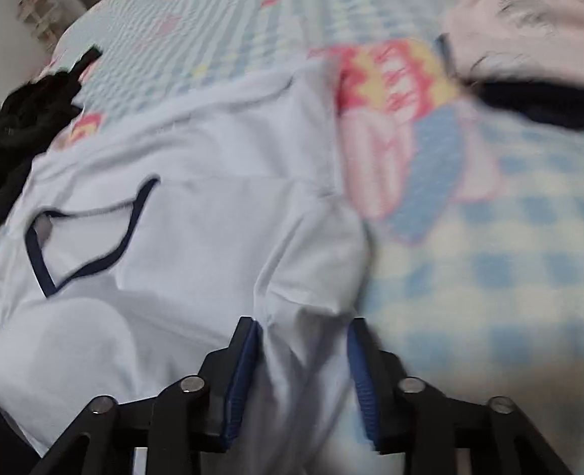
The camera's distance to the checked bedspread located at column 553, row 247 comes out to 3.5 inches.
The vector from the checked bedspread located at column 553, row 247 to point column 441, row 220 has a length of 2.0 inches.
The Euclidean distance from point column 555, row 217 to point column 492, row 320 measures 2.2 inches.
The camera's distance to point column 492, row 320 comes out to 3.4 inches.
